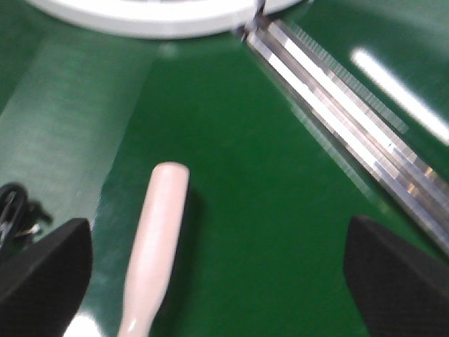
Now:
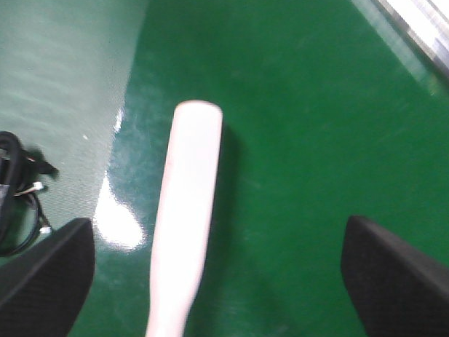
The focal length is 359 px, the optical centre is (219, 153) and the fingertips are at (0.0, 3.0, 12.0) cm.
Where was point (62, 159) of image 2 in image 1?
[57, 210]
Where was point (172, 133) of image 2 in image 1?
[149, 186]
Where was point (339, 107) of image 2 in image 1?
[279, 178]
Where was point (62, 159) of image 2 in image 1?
[57, 209]
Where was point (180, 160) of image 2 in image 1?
[154, 203]
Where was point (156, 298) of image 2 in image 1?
[128, 306]
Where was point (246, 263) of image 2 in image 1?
[203, 298]
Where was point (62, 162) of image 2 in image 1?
[56, 213]
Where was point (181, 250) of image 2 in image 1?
[151, 269]
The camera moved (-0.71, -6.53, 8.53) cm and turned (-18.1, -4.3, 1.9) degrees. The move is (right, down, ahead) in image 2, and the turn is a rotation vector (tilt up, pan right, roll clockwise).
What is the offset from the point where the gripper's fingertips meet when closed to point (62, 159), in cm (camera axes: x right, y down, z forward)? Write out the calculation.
In image 1: (57, 210)
Lens distortion: small
Without the rotation = (57, 210) rotated by (18.1, 4.3, -1.9) degrees = (89, 100)
Parallax in y = 100 - 159 = -59 px
Pixels from centre = 100 - 153 = -53 px
Depth = (focal length * move down - pixels from centre * move ahead) / parallax = (359 * (-6.53) - (-53) * 8.53) / (-59) = (-2344.27 - (-452.09)) / (-59) = -1892.18 / (-59) = 32.1 cm
Right of the camera = (x - centre x) * depth / focal length = (62 - 219) * 32.1 / 359 = -14.0 cm
Down from the camera = (y - centre y) * depth / focal length = (159 - 153) * 32.1 / 359 = 0.5 cm
Offset = (right, down, depth) - fingertips = (-14.0, 0.5, 32.1) - (0.0, 3.0, 12.0) = (-14.0, -2.5, 20.1) cm
Between the fingers? no
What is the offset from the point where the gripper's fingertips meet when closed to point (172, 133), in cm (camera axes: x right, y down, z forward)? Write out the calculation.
In image 1: (149, 186)
Lens distortion: small
Without the rotation = (149, 186) rotated by (18.1, 4.3, -1.9) degrees = (175, 73)
Parallax in y = 73 - 133 = -60 px
Pixels from centre = 73 - 153 = -80 px
Depth = (focal length * move down - pixels from centre * move ahead) / parallax = (359 * (-6.53) - (-80) * 8.53) / (-60) = (-2344.27 - (-682.4)) / (-60) = -1661.87 / (-60) = 27.7 cm
Right of the camera = (x - centre x) * depth / focal length = (172 - 219) * 27.7 / 359 = -3.6 cm
Down from the camera = (y - centre y) * depth / focal length = (133 - 153) * 27.7 / 359 = -1.5 cm
Offset = (right, down, depth) - fingertips = (-3.6, -1.5, 27.7) - (0.0, 3.0, 12.0) = (-3.6, -4.5, 15.7) cm
Between the fingers? no
